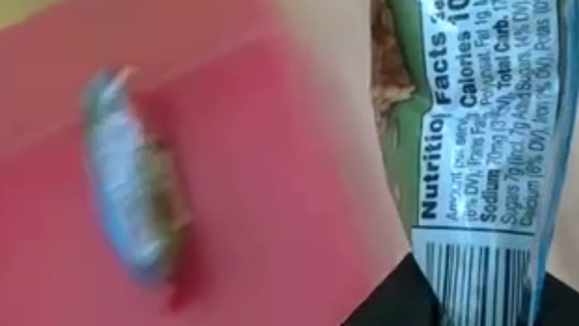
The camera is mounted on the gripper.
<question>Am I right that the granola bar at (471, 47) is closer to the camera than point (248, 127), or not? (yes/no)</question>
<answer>Yes.</answer>
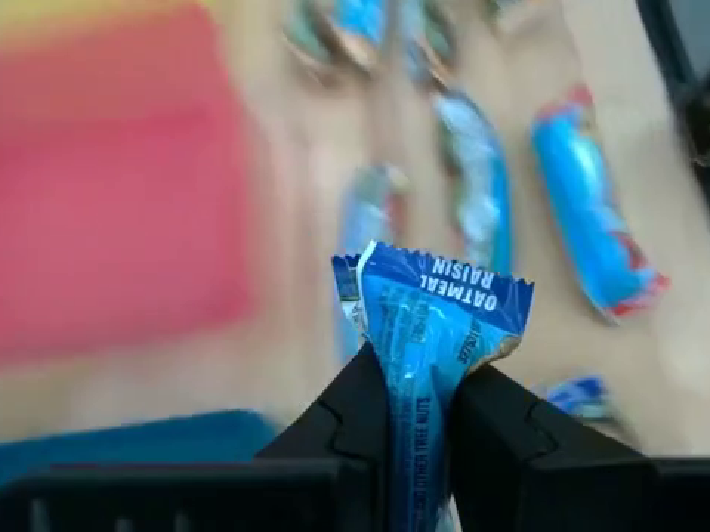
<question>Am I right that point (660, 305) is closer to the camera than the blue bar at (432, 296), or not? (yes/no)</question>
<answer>No.</answer>
